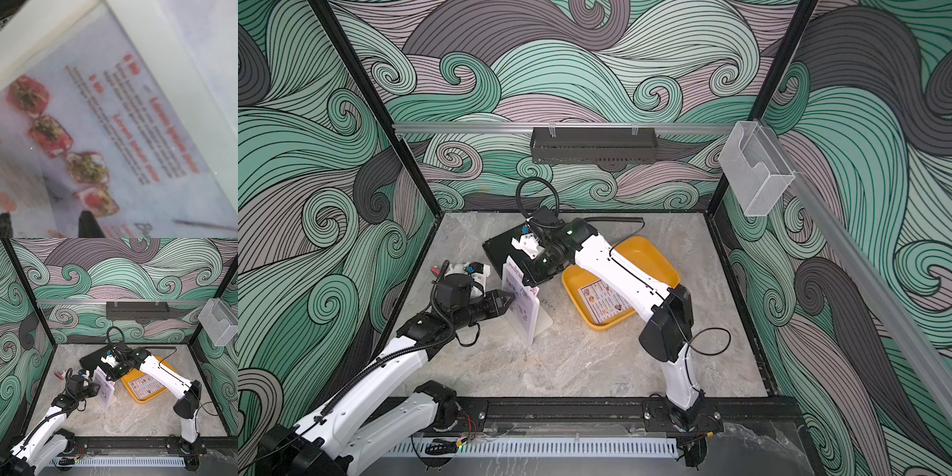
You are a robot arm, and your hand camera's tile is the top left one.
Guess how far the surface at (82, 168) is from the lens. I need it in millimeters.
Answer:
94 mm
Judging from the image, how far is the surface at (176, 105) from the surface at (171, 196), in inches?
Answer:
1.4 in
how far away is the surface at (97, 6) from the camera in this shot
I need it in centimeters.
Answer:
6.0 cm
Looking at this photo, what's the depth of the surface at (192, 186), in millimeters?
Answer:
91 mm
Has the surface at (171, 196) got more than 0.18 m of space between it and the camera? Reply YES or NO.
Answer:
NO
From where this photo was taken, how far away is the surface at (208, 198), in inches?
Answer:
3.7 in
